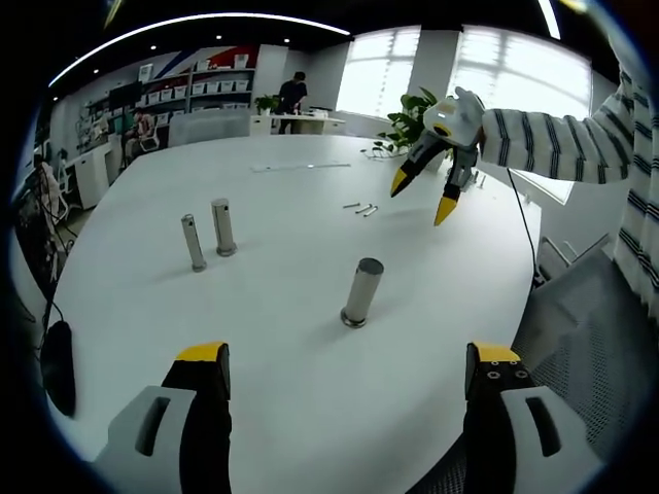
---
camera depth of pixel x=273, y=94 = 3797 mm
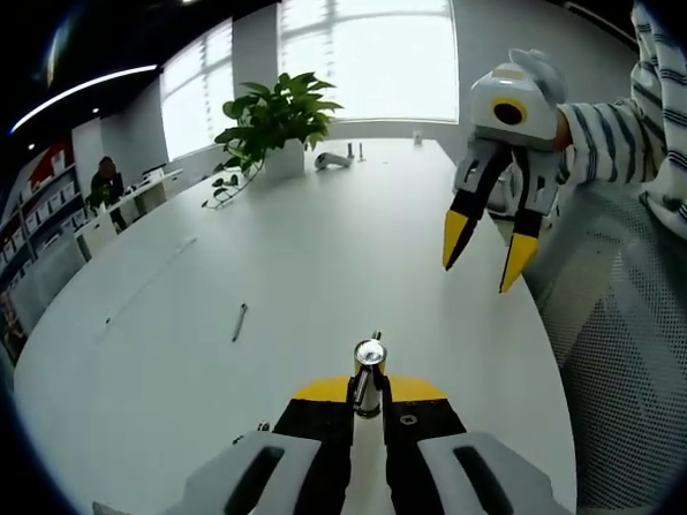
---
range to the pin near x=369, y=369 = 96 mm
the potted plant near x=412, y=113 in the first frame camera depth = 781 mm
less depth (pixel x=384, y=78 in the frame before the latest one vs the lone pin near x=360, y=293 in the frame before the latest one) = The lone pin near x=360, y=293 in the frame before the latest one
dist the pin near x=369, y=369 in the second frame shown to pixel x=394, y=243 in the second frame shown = 260 mm
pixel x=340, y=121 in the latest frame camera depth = 2095 mm
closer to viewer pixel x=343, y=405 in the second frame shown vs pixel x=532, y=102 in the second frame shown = Pixel x=343, y=405 in the second frame shown
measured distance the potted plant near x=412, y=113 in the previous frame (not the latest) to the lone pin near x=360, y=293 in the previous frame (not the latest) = 928 mm
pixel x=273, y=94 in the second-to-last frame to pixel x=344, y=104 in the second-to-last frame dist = 1859 mm
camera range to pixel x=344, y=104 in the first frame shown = 3380 mm
